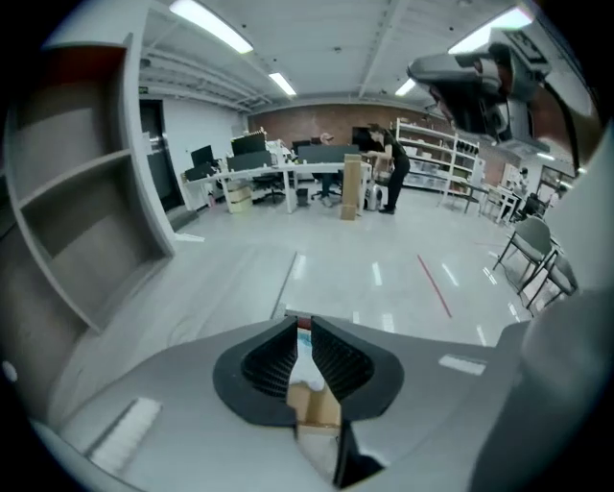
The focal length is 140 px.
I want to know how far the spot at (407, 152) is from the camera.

~3.14 metres

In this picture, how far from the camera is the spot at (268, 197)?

~3.32 metres

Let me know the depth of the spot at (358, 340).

~0.07 metres

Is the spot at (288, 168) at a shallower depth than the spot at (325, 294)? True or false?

false

